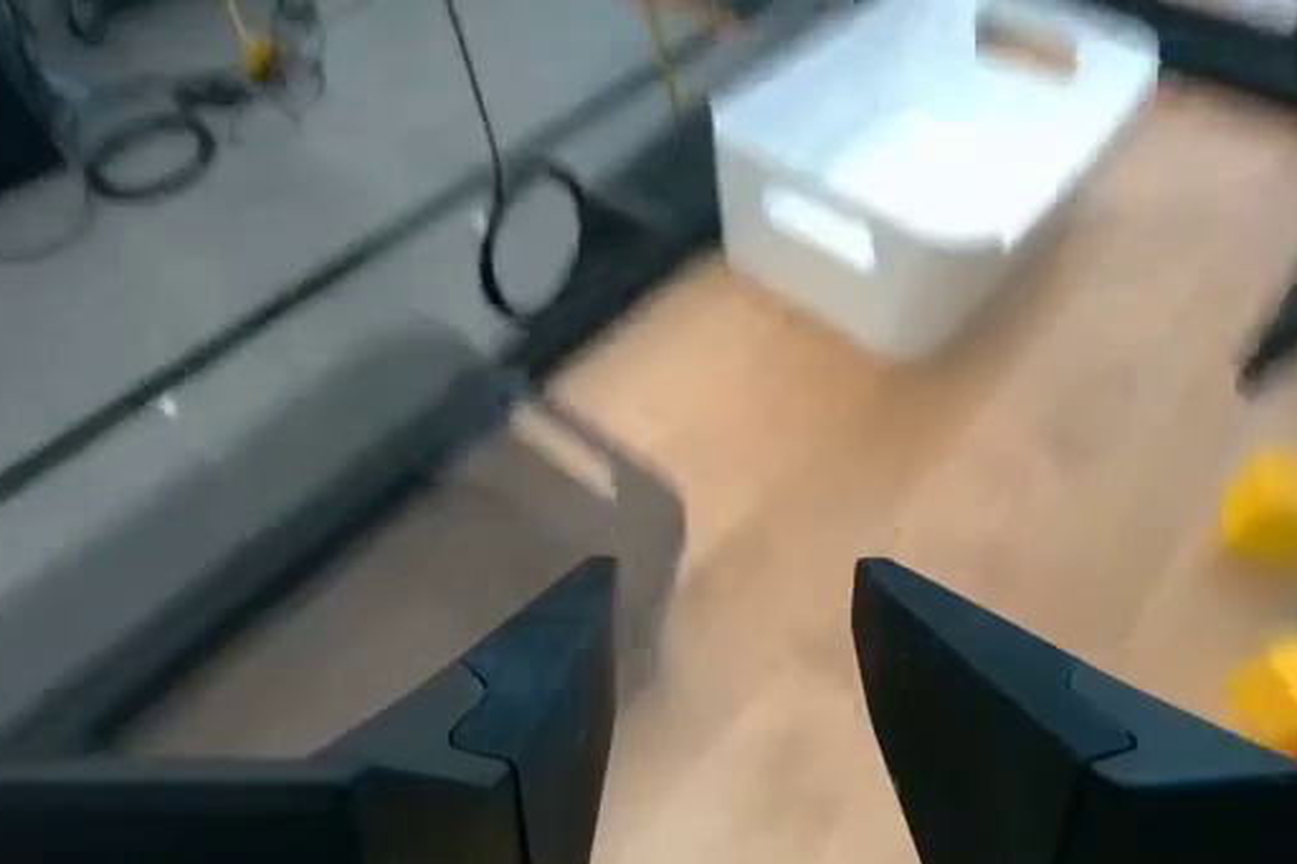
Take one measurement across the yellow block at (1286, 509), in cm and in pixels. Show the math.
Physical size ≈ 4.9 cm
Edge pixels: (1279, 574), (1293, 448)
Apparent size = √((1293 - 1279)² + (574 - 448)²) = 127 px
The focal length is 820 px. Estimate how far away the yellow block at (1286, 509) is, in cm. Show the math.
Distance = focal length × physical size / apparent size = 820 × 4.9 / 127 = 31.6 cm
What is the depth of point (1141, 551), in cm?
32.1
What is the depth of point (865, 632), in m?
0.10
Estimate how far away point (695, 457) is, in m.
0.35
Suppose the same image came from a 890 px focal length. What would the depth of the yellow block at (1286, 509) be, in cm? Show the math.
Distance = focal length × physical size / apparent size = 890 × 4.9 / 127 = 34.3 cm
